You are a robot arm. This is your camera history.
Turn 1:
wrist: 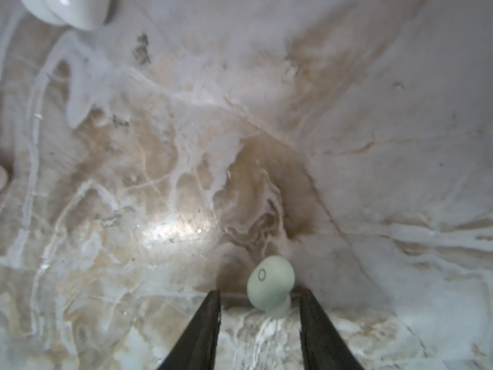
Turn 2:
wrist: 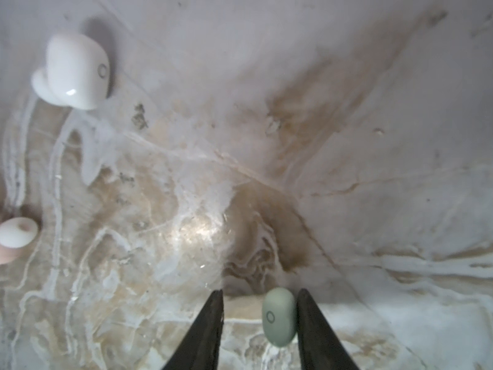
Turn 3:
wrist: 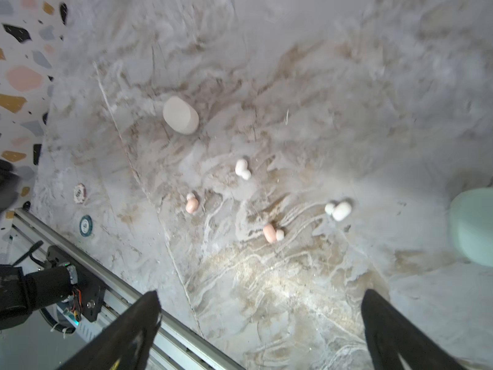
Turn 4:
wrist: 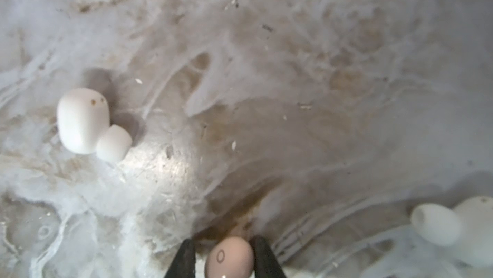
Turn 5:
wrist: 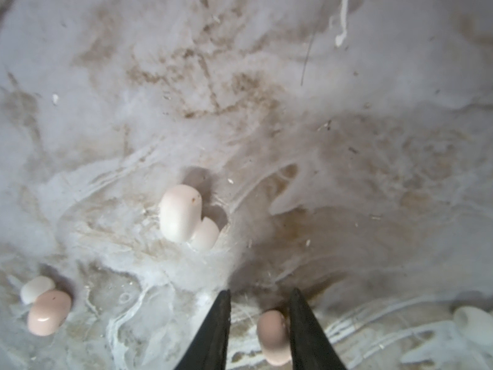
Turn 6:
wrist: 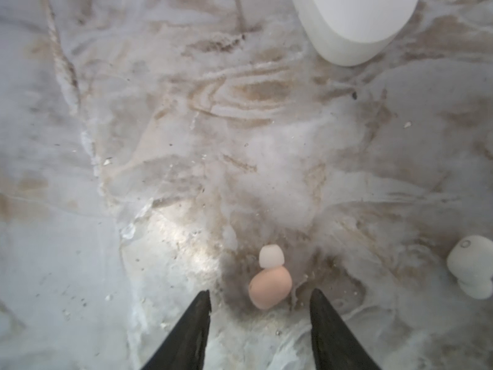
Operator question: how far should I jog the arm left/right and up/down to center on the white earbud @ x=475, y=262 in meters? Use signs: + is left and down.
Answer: (-0.096, -0.017)
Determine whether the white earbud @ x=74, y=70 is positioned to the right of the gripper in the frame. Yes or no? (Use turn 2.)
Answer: No.
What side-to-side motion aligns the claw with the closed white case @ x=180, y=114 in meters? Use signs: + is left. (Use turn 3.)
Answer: 0.114
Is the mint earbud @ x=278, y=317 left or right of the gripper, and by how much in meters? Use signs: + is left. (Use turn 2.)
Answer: -0.009
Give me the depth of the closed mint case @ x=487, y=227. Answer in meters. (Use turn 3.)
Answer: 0.166
